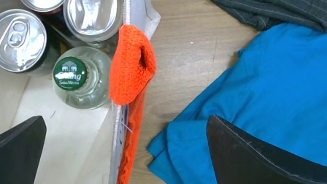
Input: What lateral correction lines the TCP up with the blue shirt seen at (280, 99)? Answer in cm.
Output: About 19.2 cm right, I think.
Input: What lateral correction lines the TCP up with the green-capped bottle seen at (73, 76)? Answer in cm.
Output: About 4.2 cm left, I think.
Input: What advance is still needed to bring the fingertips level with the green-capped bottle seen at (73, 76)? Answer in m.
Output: The green-capped bottle seen at (73, 76) is 0.070 m ahead.
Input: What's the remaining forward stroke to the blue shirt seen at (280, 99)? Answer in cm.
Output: Roughly 13.9 cm.
